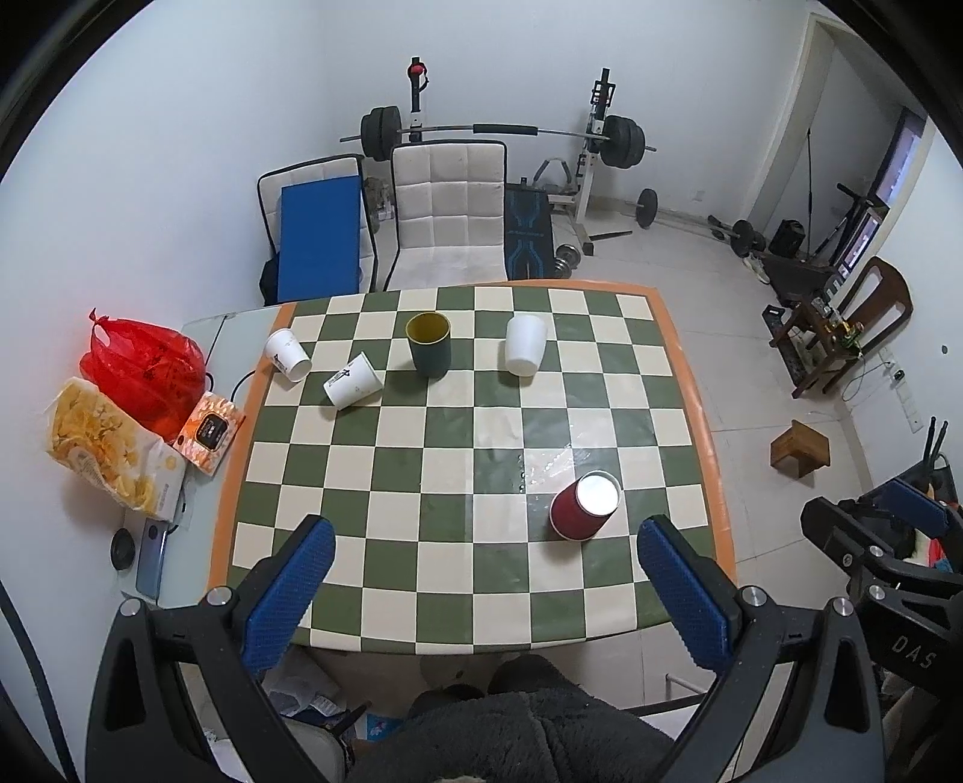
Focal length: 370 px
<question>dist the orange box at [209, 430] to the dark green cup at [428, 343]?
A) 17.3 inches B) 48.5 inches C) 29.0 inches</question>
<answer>A) 17.3 inches</answer>
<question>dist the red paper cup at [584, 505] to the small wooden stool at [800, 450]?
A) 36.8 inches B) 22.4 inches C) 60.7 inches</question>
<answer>C) 60.7 inches</answer>
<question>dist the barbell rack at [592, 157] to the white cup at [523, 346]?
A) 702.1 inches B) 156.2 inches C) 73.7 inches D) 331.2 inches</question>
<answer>C) 73.7 inches</answer>
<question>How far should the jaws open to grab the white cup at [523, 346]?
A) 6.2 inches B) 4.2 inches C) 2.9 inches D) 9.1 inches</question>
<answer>C) 2.9 inches</answer>
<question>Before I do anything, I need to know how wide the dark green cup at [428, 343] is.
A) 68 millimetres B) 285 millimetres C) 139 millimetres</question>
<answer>A) 68 millimetres</answer>
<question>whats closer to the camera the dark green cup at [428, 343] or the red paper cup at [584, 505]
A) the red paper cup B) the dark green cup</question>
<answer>A) the red paper cup</answer>
